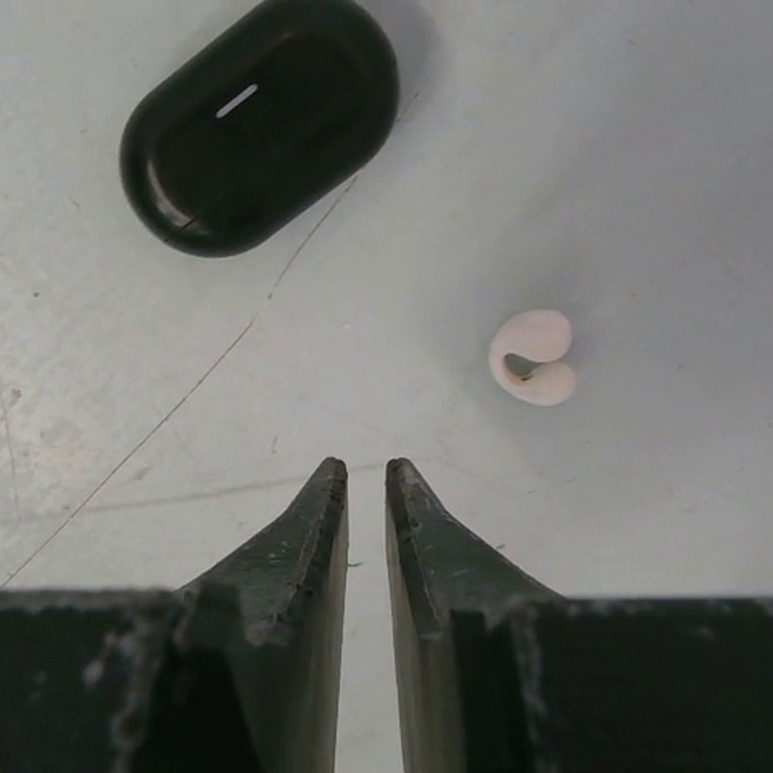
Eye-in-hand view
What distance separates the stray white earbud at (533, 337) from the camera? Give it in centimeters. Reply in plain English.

The stray white earbud at (533, 337) appears at a camera distance of 18.8 cm.

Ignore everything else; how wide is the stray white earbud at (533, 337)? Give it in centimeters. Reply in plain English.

The stray white earbud at (533, 337) measures 2.0 cm across.

